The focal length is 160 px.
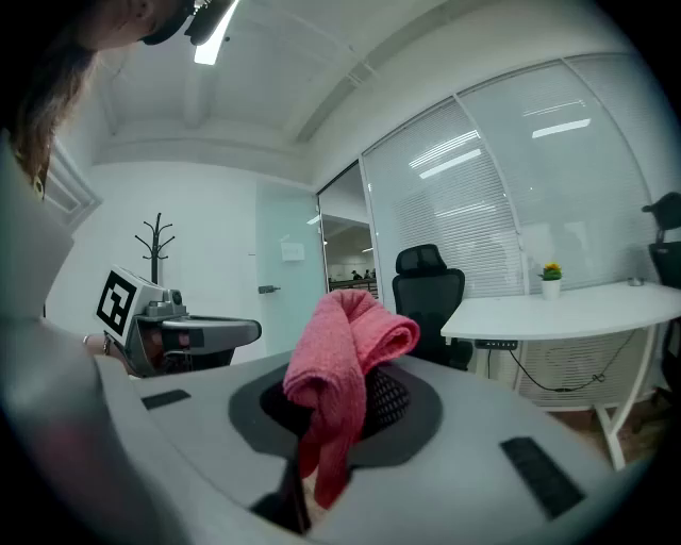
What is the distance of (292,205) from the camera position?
1.97 m

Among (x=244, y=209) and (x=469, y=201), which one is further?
(x=244, y=209)

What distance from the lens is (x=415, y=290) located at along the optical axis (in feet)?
3.58

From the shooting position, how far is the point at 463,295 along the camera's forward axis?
934 mm

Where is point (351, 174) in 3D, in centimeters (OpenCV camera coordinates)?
(12.9, -116.5, 179.1)

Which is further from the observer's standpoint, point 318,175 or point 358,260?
point 358,260

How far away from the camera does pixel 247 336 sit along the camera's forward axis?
16.2cm

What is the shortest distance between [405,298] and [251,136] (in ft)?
9.48

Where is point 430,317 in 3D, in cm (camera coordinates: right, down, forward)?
(59.1, 31.9, 96.2)

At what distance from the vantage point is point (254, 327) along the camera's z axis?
17.1 cm

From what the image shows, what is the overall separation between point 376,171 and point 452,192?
0.79 metres

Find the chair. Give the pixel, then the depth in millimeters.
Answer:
[428, 299], 1003 millimeters

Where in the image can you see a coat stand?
[158, 249]

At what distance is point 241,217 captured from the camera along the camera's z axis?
1.57 m

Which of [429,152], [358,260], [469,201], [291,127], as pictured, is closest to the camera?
[469,201]

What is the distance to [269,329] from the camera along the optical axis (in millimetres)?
1602

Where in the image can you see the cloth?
(343,372)

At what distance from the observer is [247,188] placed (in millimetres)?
1643

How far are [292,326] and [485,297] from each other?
182.9 centimetres

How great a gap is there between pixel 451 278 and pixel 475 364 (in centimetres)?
52.5
